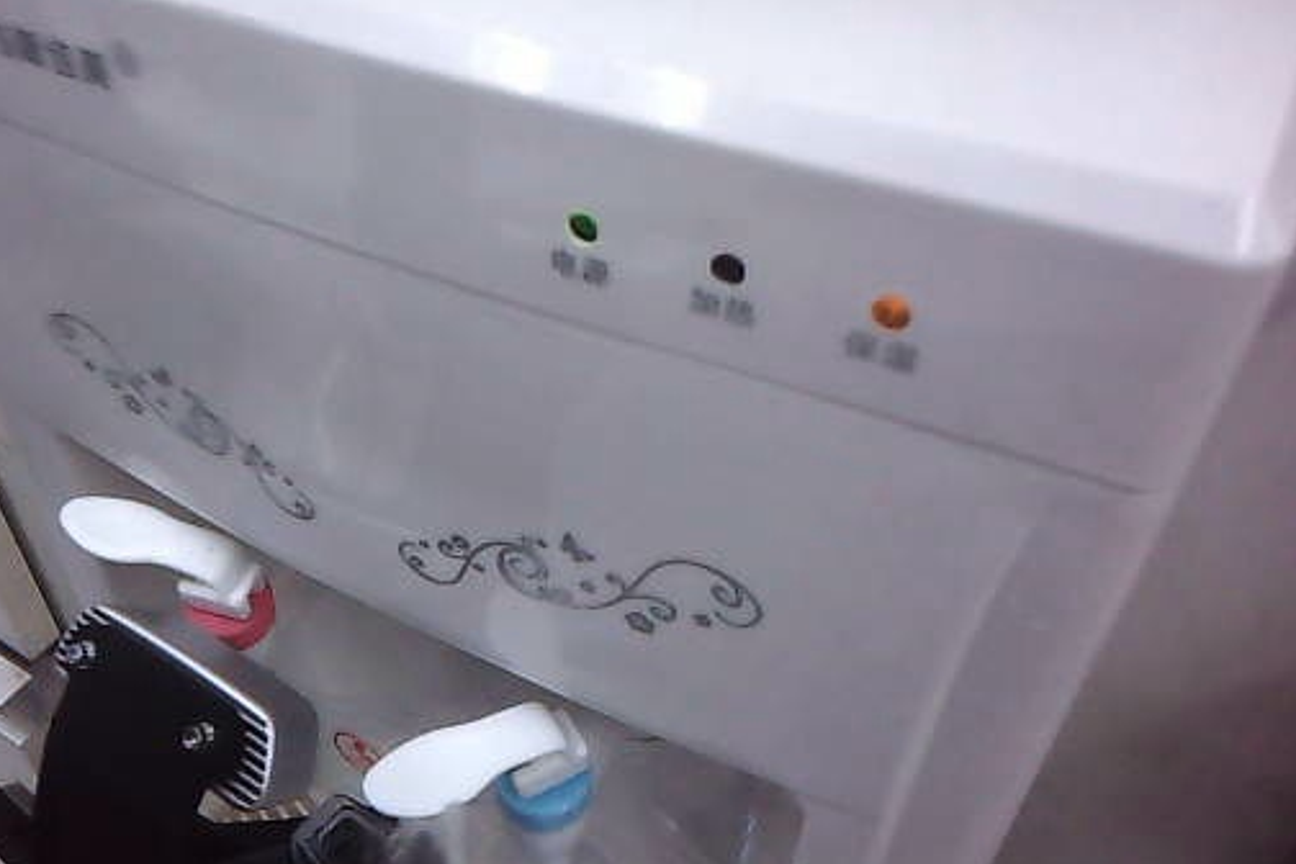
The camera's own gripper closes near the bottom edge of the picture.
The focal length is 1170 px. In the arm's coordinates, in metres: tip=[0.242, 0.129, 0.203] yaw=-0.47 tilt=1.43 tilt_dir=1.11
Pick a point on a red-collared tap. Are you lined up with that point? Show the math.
Red-collared tap: at (212, 610)
Spot straight below the gripper: (386, 834)
Gap right in the picture: about -0.086 m
Gap up in the picture: about 0.160 m
Picture right, in the arm's axes = (cos(yaw), sin(yaw)) = (cos(-0.47), sin(-0.47)) = (0.892, -0.453)
Picture up, in the arm's axes = (-sin(yaw), cos(yaw)) = (0.453, 0.892)
Move = gap right * picture right + gap up * picture up = -0.086 * (0.892, -0.453) + 0.160 * (0.453, 0.892) = (-0.004, 0.182) m
Goal = tip + move = (0.242, 0.129) + (-0.004, 0.182) = (0.238, 0.311) m
Distance to move = sqrt((-0.004)^2 + 0.182^2) = 0.182 m
Lined up (within 0.02 m)? 0.182 >= 0.02, so no
